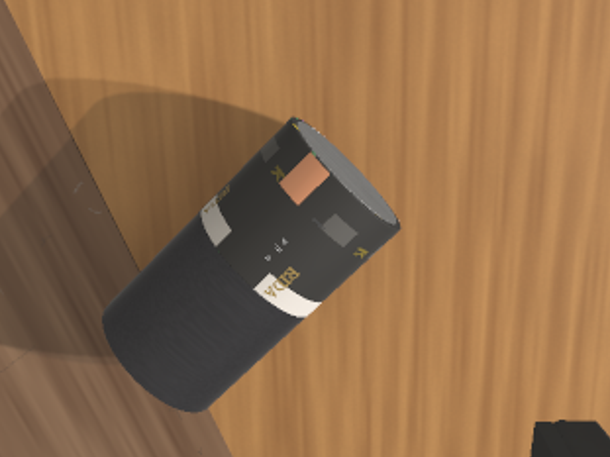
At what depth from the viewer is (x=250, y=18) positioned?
0.185 m

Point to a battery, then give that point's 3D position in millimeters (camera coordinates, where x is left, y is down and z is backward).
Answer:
(248, 269), at (11, 8, -167)

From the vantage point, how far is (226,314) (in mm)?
170

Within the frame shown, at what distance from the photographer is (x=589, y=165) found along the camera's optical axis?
0.194 meters

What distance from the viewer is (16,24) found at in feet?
0.609

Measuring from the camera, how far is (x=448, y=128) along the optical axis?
192 mm

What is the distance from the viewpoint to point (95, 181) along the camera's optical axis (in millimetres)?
196

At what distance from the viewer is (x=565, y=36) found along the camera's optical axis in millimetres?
185

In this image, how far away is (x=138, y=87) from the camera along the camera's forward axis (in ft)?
0.622
